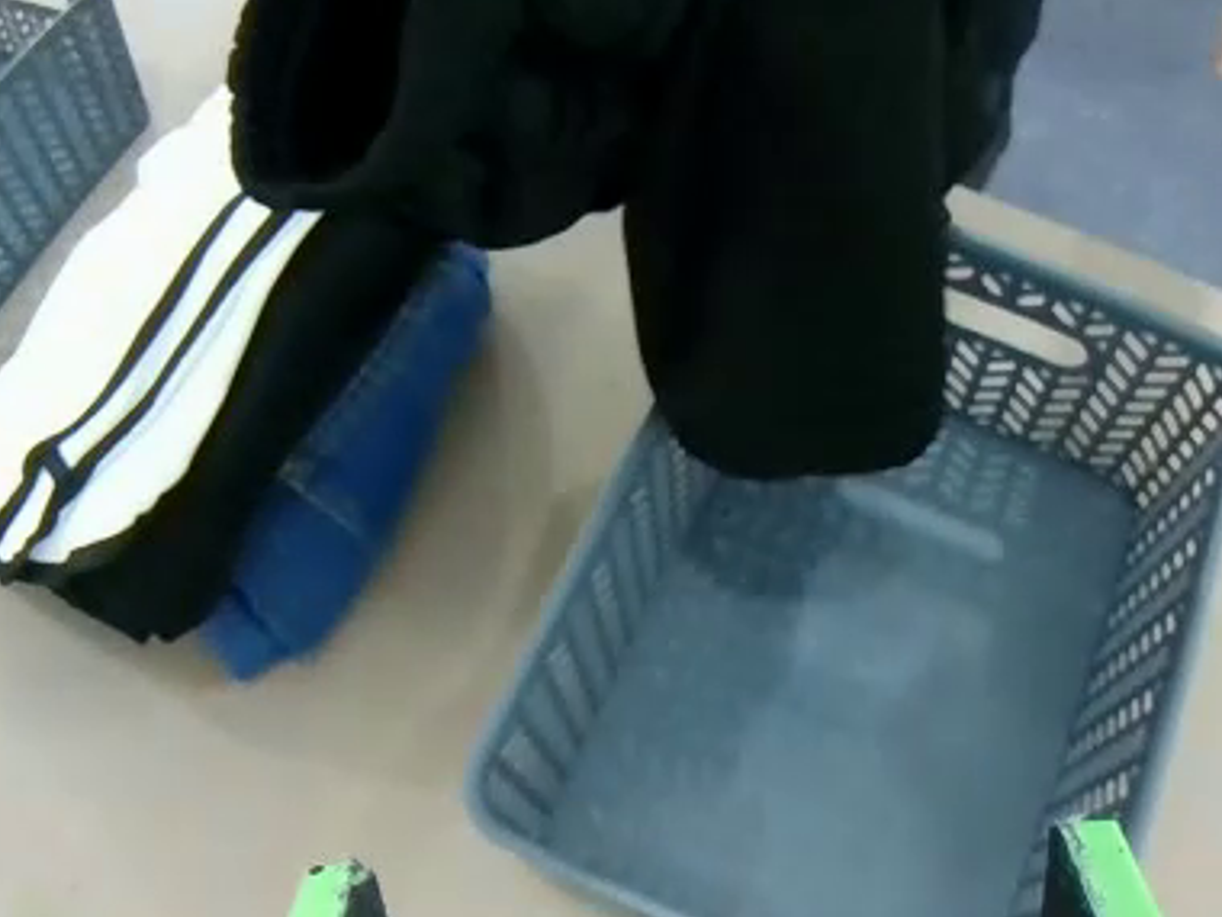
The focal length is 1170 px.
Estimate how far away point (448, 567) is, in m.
0.537
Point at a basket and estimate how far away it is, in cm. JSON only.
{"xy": [805, 719], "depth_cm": 51.8}
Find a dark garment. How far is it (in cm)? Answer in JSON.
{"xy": [152, 577], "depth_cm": 42.1}
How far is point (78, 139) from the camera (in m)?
0.581
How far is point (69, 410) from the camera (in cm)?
45.0
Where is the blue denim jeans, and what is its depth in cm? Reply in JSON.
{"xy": [332, 513], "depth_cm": 48.9}
